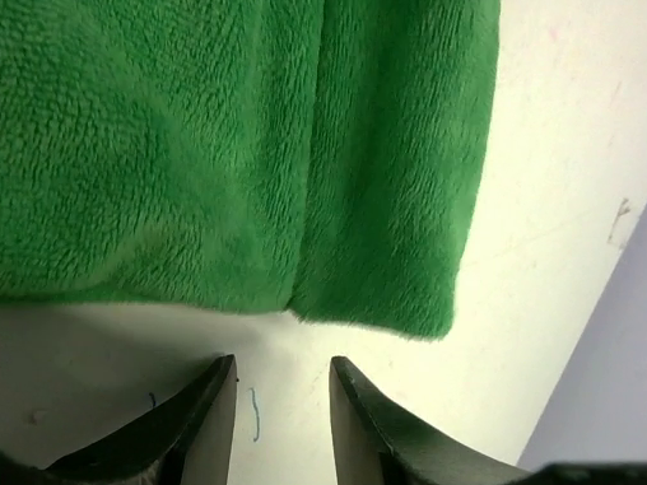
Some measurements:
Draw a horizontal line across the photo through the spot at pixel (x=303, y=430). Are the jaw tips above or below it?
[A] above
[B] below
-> [A]
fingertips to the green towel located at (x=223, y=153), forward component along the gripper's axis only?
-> 0.013 m
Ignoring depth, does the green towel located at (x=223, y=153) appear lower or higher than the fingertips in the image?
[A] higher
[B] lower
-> [A]
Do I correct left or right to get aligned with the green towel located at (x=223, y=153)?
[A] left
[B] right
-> [A]
